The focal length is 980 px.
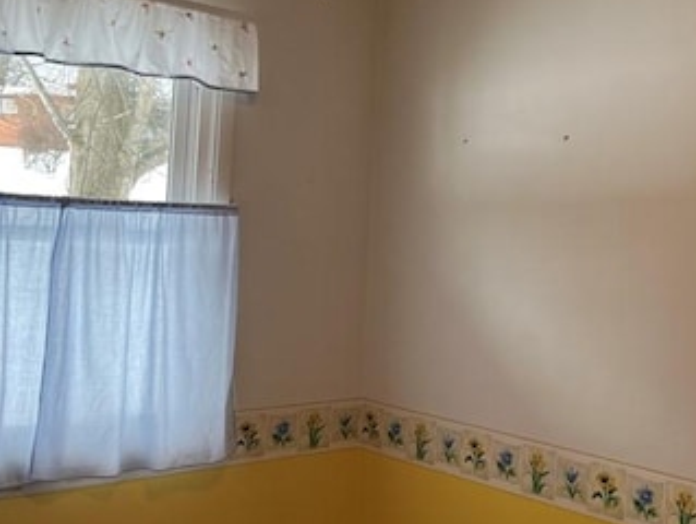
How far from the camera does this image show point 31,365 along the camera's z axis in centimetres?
284

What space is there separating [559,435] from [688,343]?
532 mm

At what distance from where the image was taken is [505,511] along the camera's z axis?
307 cm

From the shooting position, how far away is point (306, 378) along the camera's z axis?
348 cm

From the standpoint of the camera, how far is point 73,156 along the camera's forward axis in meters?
2.95

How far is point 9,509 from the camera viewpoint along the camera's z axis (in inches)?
114

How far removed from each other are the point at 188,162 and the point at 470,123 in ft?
3.01

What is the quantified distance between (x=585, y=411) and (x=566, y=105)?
911 millimetres

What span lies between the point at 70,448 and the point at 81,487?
16cm

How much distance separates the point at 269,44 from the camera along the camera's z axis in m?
3.32

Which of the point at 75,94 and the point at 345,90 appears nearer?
the point at 75,94

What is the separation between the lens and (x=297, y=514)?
11.4 feet

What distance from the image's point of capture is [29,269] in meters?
2.82

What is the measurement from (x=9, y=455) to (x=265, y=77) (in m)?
1.39

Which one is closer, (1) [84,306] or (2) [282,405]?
(1) [84,306]

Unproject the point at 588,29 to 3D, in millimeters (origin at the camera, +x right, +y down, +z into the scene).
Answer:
(711, -691, 2819)

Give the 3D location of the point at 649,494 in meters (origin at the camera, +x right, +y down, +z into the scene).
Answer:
(0.82, 0.63, 2.64)

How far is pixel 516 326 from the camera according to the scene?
3.04 metres

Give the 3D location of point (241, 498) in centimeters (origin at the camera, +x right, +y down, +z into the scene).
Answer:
(-34, 77, 333)

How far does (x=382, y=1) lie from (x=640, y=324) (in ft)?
5.33
